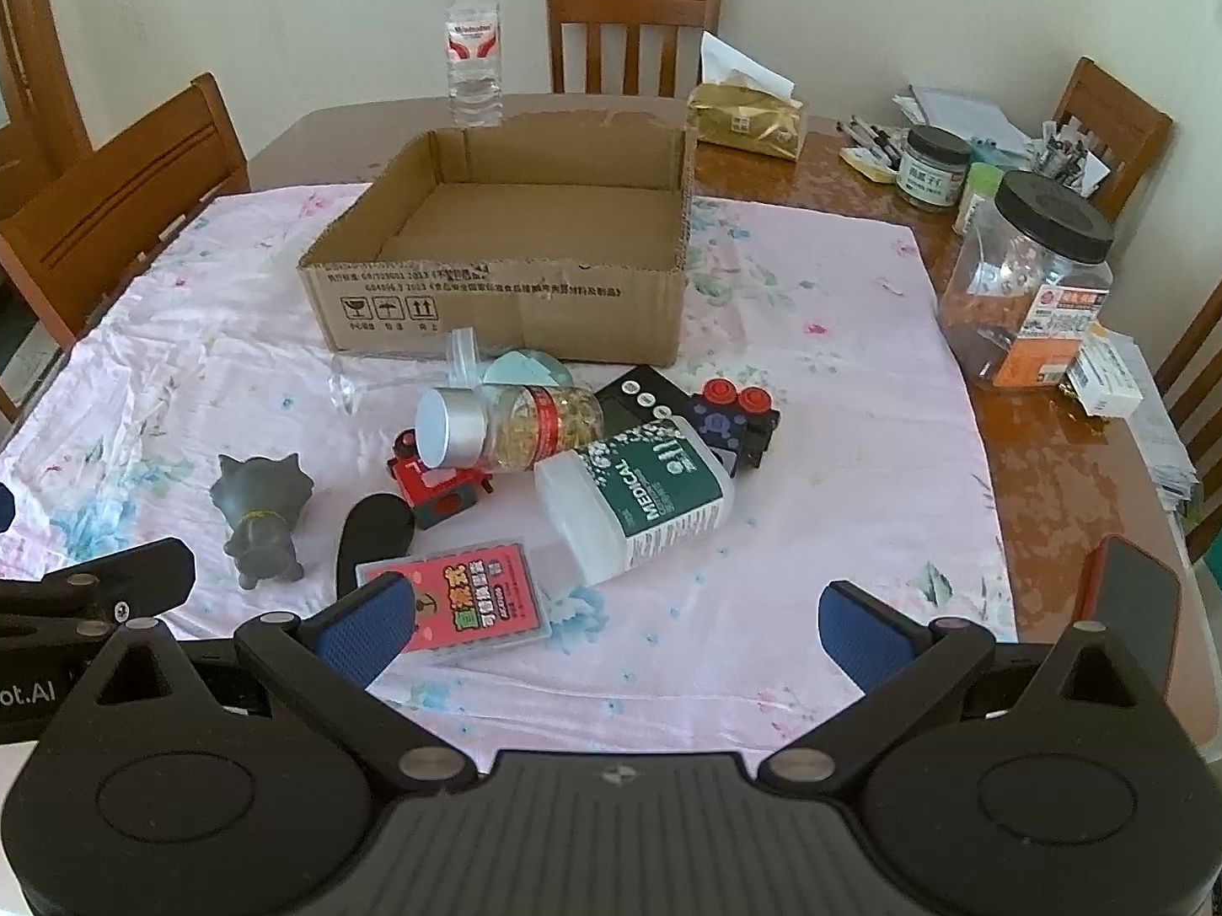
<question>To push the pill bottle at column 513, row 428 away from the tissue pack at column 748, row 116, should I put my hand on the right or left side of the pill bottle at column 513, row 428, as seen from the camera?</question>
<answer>Right.</answer>
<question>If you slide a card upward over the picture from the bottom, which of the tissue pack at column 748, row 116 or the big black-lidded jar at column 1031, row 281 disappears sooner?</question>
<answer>The big black-lidded jar.</answer>
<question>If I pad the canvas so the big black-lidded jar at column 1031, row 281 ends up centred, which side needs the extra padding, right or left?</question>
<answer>Right.</answer>
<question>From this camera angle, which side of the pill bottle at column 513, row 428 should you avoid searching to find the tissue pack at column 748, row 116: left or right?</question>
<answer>Left.</answer>
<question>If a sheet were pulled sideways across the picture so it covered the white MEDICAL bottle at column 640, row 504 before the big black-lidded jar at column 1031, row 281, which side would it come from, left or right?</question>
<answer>Left.</answer>
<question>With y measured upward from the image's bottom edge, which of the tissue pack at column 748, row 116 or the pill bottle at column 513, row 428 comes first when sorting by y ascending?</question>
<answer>The pill bottle.</answer>
